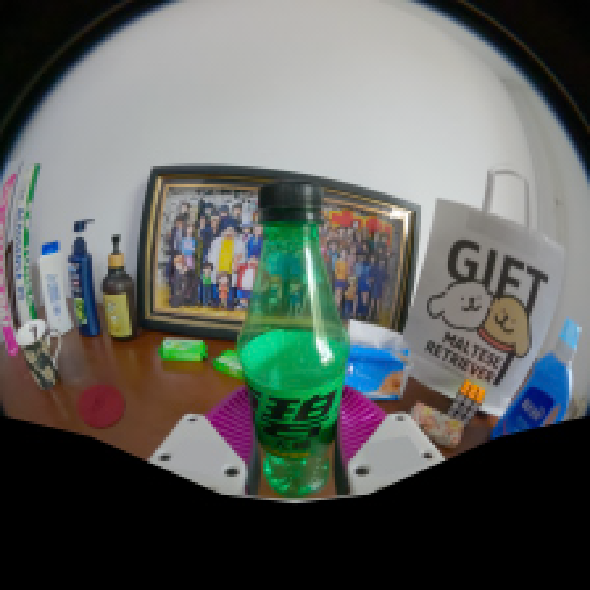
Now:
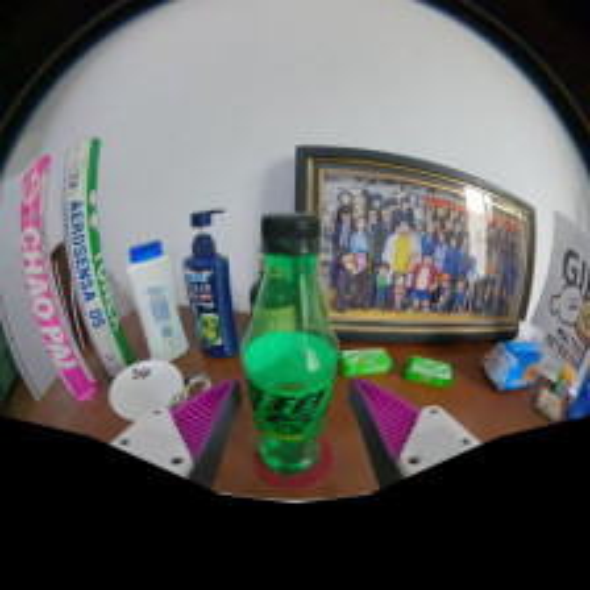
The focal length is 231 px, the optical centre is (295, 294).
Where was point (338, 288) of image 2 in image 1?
[172, 286]
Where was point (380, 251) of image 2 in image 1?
[206, 253]
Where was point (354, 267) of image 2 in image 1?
[182, 267]
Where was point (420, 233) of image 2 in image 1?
[246, 235]
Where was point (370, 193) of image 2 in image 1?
[204, 202]
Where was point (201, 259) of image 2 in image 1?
[77, 255]
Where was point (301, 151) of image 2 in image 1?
[154, 171]
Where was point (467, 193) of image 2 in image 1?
hidden
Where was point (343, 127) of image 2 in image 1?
[201, 146]
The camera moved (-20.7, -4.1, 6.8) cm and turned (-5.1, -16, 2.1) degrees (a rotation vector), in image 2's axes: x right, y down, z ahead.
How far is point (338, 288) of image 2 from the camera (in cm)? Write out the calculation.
In image 1: (172, 286)
Lens distortion: too large to triangulate
Estimated depth: about 41.2 cm
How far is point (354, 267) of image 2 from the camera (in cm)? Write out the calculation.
In image 1: (182, 267)
Lens distortion: too large to triangulate
Estimated depth: about 39.8 cm
